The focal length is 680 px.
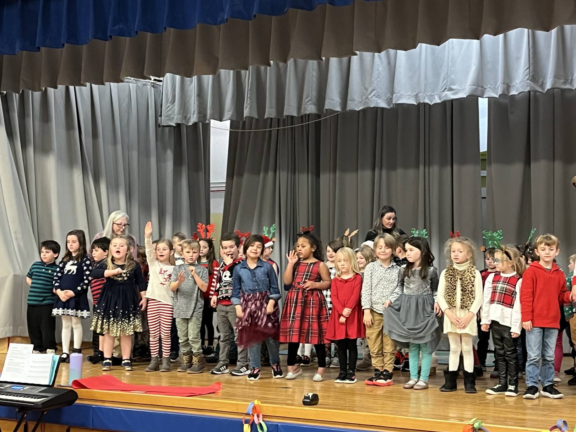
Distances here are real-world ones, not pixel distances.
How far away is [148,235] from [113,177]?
3.50 meters

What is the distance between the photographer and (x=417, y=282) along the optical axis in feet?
16.5

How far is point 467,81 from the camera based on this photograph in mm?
7080

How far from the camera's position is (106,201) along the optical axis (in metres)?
8.68

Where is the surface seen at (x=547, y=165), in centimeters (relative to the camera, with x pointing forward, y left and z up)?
(747, -286, 55)

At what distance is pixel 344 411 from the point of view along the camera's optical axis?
378 centimetres

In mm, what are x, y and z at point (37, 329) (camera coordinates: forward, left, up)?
(6524, 2370, -1073)

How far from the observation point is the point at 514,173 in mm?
7648

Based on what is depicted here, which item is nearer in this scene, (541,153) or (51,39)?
(51,39)

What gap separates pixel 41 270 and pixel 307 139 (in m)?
3.97

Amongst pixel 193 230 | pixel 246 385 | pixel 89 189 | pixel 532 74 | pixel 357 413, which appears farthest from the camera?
pixel 193 230

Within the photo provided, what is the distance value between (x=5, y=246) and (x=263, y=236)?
2.93m

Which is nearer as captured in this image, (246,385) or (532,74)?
(246,385)

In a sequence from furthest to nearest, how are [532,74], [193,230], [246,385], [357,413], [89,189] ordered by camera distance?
[193,230] → [89,189] → [532,74] → [246,385] → [357,413]

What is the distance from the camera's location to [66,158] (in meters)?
8.15

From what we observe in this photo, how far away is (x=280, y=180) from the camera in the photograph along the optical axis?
30.1 ft

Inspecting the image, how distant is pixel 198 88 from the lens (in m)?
8.67

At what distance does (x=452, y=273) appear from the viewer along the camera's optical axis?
4.81 meters

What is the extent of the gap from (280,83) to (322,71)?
1.86ft

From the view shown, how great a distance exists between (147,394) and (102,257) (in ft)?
7.09

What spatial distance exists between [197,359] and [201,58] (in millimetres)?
2647

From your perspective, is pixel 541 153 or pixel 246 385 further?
pixel 541 153

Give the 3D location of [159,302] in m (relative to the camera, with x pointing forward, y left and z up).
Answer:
(5.79, 1.08, -0.73)
